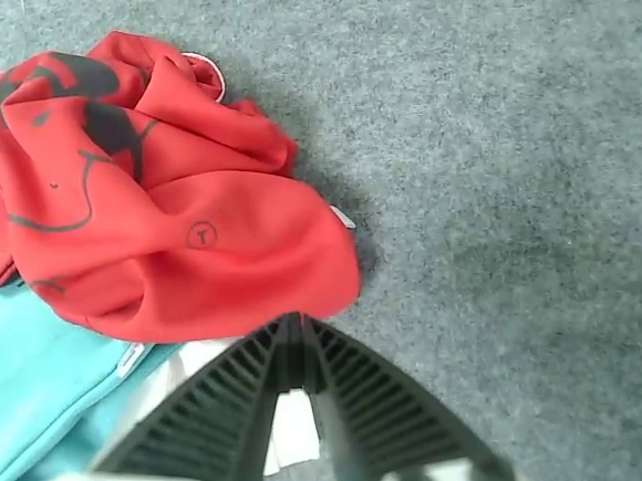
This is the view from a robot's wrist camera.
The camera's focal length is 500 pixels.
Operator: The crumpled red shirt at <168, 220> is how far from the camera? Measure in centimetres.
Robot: 17.5 cm
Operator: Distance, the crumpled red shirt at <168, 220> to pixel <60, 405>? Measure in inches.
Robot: 3.4 in
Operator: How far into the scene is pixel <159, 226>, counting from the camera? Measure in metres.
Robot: 0.174 m
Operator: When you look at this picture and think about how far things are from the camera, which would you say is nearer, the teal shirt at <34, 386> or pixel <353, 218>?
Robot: The teal shirt at <34, 386>
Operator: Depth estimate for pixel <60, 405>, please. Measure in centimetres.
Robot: 19.3 cm
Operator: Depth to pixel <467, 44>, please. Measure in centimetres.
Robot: 26.3 cm
